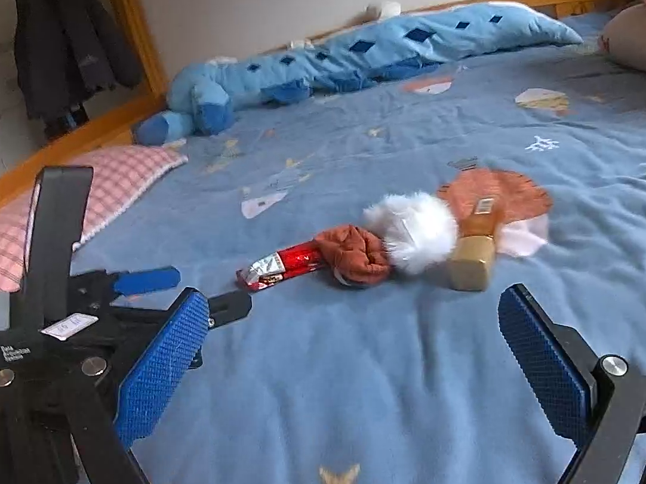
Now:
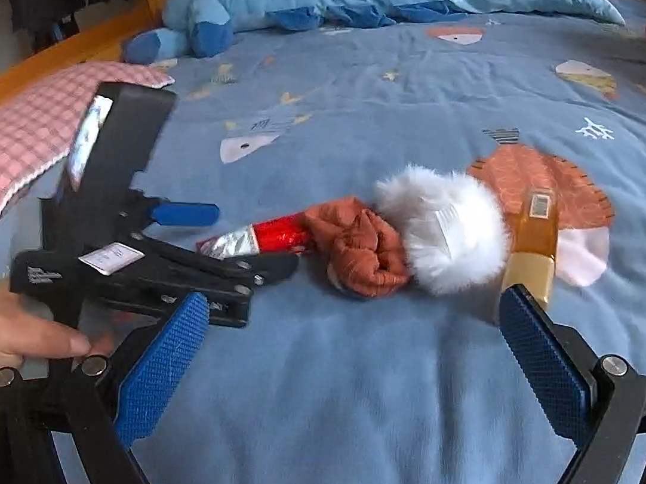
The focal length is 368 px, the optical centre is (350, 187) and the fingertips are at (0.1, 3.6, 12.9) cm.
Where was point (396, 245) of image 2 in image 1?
[378, 246]
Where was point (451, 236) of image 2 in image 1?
[414, 233]
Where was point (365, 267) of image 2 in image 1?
[357, 261]
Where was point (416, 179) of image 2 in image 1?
[389, 202]
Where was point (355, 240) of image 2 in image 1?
[349, 246]
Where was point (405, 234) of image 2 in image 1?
[384, 238]
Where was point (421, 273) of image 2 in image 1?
[397, 261]
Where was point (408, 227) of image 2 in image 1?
[385, 234]
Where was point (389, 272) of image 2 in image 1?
[376, 264]
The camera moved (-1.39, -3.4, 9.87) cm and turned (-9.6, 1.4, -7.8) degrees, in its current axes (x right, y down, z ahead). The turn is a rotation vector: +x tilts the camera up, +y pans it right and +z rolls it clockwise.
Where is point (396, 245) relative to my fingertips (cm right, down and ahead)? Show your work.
Match in image 1: (378, 246)
Lens distortion: small
Corrected for the turn = (378, 246) rotated by (9.6, -1.4, 7.8) degrees = (365, 187)
Disparity in y = 187 - 245 = -58 px
Pixels from centre = 187 - 187 = 0 px
Depth = (focal length * move down - pixels from centre * move ahead) / disparity = (368 * (-3.4) - 0 * 9.87) / (-58) = (-1251.2 - 0) / (-58) = -1251.2 / (-58) = 21.6 cm
Right of the camera = (x - centre x) * depth / focal length = (396 - 350) * 21.6 / 368 = 2.7 cm
Down from the camera = (y - centre y) * depth / focal length = (245 - 187) * 21.6 / 368 = 3.4 cm
Offset = (right, down, depth) - fingertips = (2.7, 3.4, 21.6) - (0.1, 3.6, 12.9) = (2.6, -0.2, 8.7) cm
Is that point where the fingertips would close? no
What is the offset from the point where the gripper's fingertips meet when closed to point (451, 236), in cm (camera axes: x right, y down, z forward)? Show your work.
Match in image 1: (414, 233)
Lens distortion: small
Corrected for the turn = (414, 233) rotated by (9.6, -1.4, 7.8) degrees = (402, 179)
Disparity in y = 179 - 236 = -57 px
Pixels from centre = 179 - 187 = -8 px
Depth = (focal length * move down - pixels from centre * move ahead) / disparity = (368 * (-3.4) - (-8) * 9.87) / (-57) = (-1251.2 - (-78.96)) / (-57) = -1172.24 / (-57) = 20.6 cm
Right of the camera ≈ 5.8 cm
Down from the camera ≈ 2.8 cm
Offset = (right, down, depth) - fingertips = (5.8, 2.8, 20.6) - (0.1, 3.6, 12.9) = (5.7, -0.8, 7.7) cm
Is that point where the fingertips would close? no
